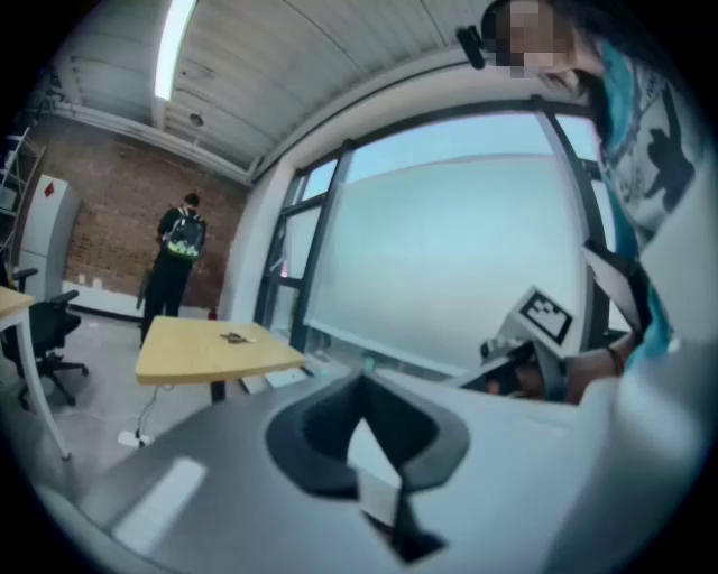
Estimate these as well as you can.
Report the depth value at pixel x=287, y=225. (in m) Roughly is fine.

Around 2.0 m

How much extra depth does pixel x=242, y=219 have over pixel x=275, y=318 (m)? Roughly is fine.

Around 0.4 m

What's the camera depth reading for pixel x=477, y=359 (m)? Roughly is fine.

Around 0.7 m

